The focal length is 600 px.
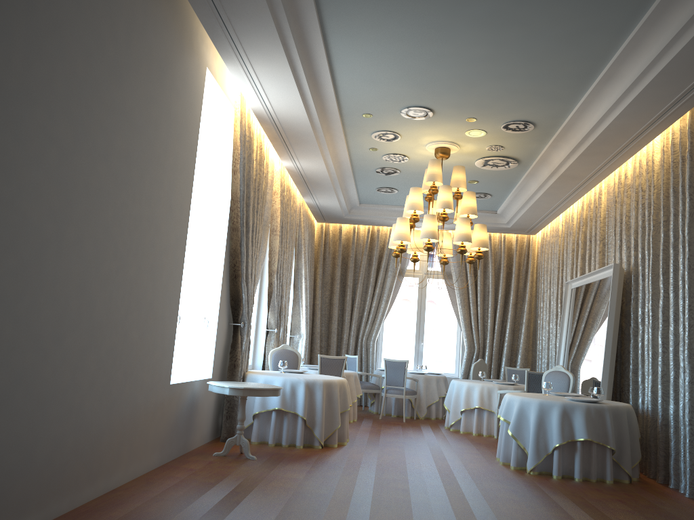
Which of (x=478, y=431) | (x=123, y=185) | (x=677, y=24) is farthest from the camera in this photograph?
(x=478, y=431)

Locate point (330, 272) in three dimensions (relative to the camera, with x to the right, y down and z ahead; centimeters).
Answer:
(-39, 29, 1394)

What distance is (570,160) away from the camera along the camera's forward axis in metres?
8.51

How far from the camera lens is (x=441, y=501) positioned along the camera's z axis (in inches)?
204

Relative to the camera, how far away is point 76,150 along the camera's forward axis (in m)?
3.92

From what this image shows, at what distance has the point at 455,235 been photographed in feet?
26.9

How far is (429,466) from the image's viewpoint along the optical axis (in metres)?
6.76

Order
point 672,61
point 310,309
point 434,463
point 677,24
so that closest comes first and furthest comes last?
point 677,24 → point 672,61 → point 434,463 → point 310,309

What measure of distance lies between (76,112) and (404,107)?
15.1 ft

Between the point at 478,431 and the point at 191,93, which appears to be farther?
the point at 478,431

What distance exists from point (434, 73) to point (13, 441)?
5310 millimetres

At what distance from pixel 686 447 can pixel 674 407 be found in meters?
0.56

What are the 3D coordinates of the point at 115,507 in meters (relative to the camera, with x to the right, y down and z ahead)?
(-1.65, 1.77, 4.28)

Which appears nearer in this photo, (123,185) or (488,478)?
(123,185)

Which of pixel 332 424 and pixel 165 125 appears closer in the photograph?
pixel 165 125

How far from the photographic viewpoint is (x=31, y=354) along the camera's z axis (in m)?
3.57

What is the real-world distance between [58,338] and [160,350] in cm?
176

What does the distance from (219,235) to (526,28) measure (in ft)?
13.7

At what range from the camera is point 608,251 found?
9.11m

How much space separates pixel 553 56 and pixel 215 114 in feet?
13.4

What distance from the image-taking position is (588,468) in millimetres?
6642

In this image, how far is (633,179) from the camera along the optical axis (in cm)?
821

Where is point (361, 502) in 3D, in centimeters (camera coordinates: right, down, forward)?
(12, 199, 493)
